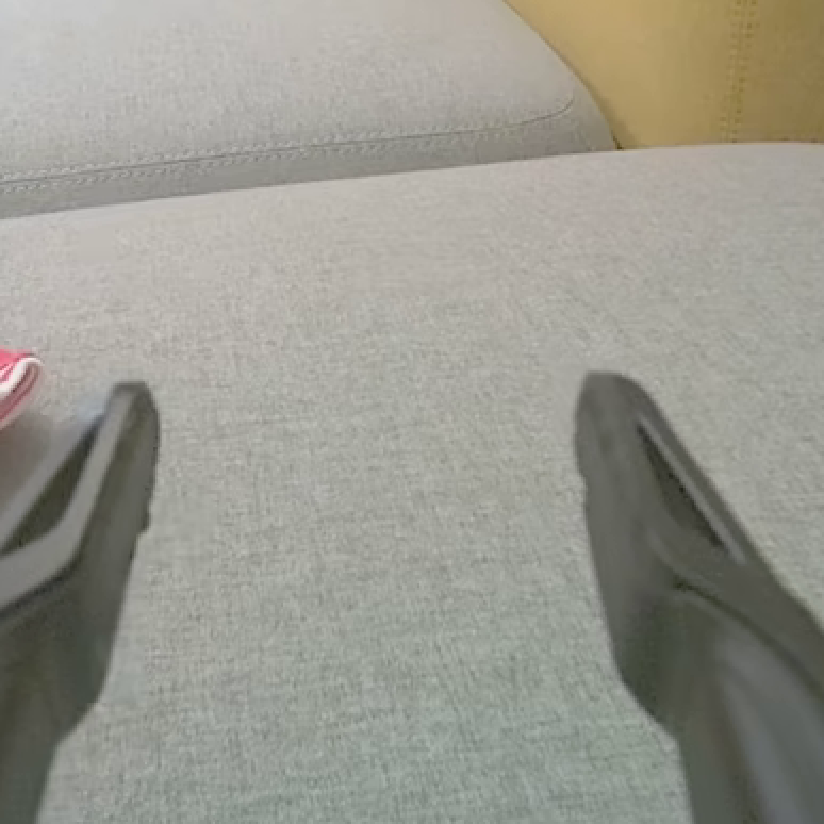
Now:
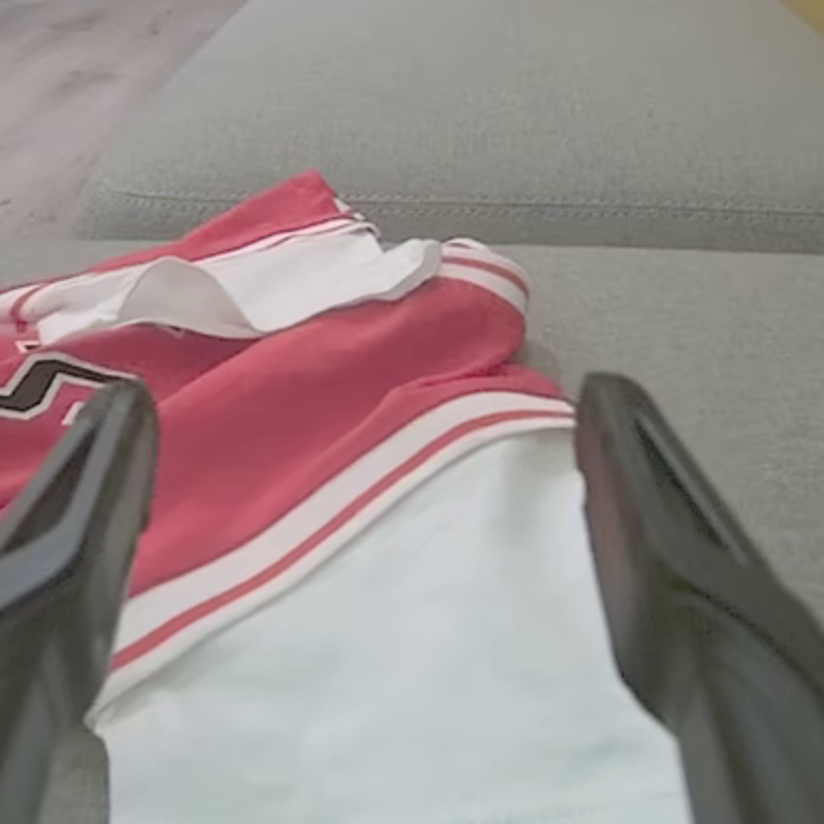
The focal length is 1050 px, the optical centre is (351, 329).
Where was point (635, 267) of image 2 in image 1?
[251, 202]
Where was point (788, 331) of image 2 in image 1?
[380, 240]
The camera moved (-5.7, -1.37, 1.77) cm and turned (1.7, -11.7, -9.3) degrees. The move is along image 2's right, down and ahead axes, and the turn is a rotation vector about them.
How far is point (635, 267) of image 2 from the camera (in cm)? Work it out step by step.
Match in image 1: (251, 202)
Lens distortion: small
Corrected for the turn = (251, 202) rotated by (-1.7, 11.7, 9.3) degrees = (485, 236)
Shift in x = 485 - 635 = -150 px
Pixels from centre = 485 - 351 = 134 px
Depth = (focal length * move right - pixels from centre * move ahead) / shift = (1050 * (-5.7) - 134 * 1.77) / (-150) = (-5985 - 237.18) / (-150) = -6222.18 / (-150) = 41.5 cm
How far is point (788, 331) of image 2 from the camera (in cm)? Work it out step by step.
Match in image 1: (380, 240)
Lens distortion: small
Corrected for the turn = (380, 240) rotated by (-1.7, 11.7, 9.3) degrees = (610, 293)
Shift in x = 610 - 788 = -178 px
Pixels from centre = 610 - 351 = 259 px
Depth = (focal length * move right - pixels from centre * move ahead) / shift = (1050 * (-5.7) - 259 * 1.77) / (-178) = (-5985 - 458.43) / (-178) = -6443.43 / (-178) = 36.2 cm
